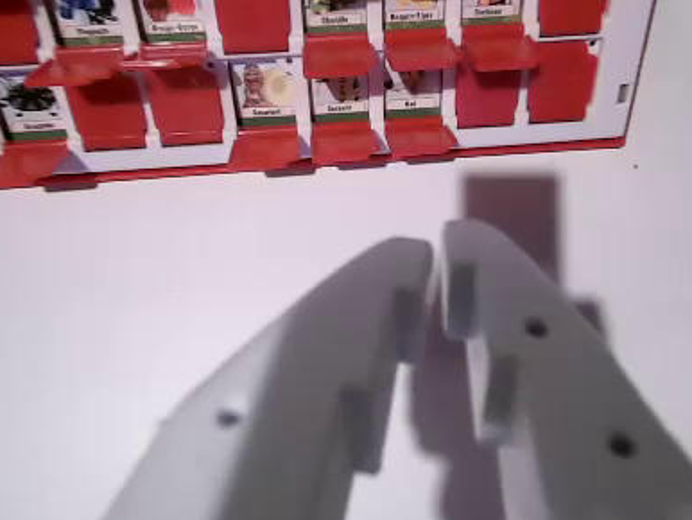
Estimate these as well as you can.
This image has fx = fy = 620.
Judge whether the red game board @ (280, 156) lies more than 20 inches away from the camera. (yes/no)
no
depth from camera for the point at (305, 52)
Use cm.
23.7 centimeters
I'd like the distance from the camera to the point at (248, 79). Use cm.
24.9 centimeters
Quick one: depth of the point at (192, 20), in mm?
232 millimeters
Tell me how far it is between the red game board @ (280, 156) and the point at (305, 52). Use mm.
46 millimeters
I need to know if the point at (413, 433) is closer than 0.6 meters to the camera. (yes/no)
yes
